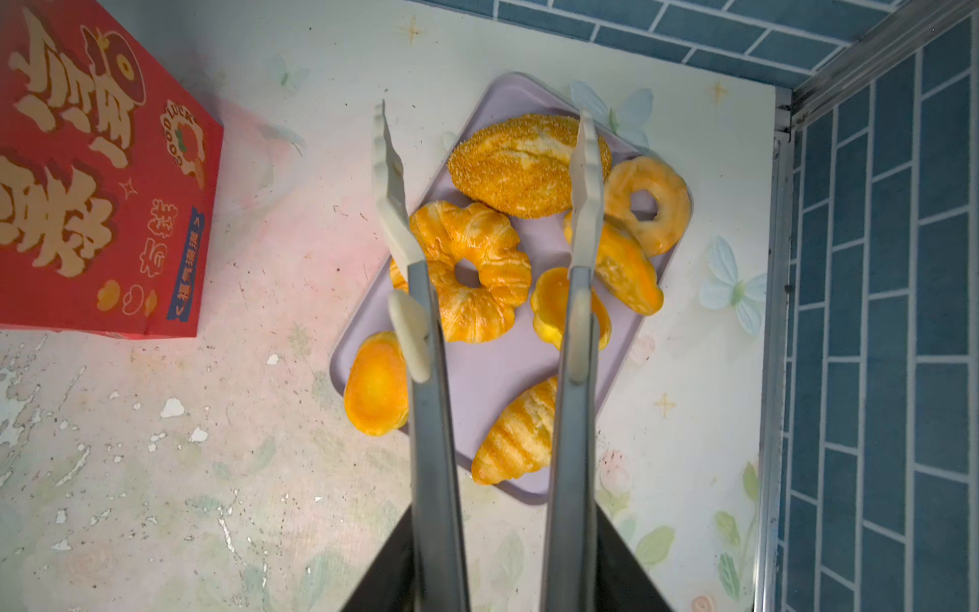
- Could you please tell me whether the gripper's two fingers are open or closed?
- The gripper's two fingers are open.
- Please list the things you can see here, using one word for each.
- gripper, tray, bread, box, table, tiles
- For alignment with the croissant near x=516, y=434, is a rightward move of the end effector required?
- yes
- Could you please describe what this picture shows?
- A two-fingered gripper is held over a tray of assorted bread-like items on a worn, flower-patterned white surface, with a red box to the left.
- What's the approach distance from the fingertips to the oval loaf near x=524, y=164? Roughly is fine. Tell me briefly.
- Roughly 0.29m ahead of the tips.
